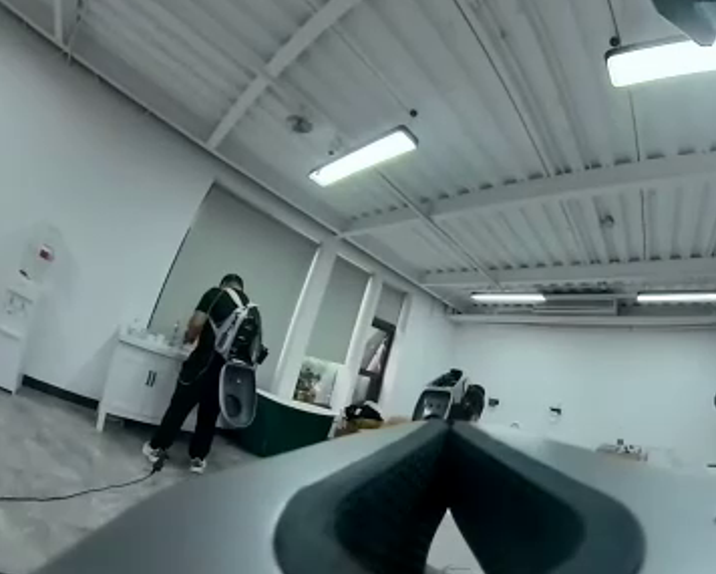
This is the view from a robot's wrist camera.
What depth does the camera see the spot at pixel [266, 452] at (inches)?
Looks like 115.3 in.
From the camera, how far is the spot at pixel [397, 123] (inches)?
The spot at pixel [397, 123] sits about 86.3 in away.
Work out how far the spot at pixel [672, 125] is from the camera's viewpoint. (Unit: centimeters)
111.2 cm from the camera.
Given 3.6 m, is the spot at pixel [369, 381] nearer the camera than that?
no
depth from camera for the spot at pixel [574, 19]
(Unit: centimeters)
Its depth is about 96.3 cm.
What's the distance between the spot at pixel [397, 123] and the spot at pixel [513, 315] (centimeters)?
Somewhere around 344.8 cm.
